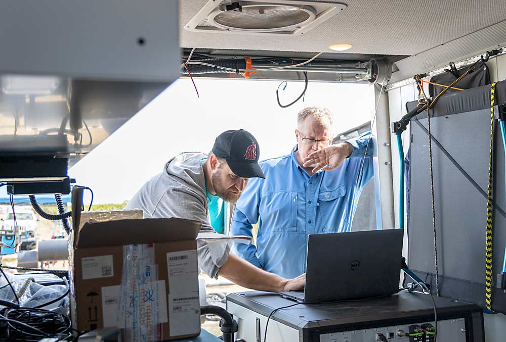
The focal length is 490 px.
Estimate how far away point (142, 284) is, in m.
1.150
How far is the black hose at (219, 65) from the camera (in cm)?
252.9
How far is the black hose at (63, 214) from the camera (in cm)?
186.1
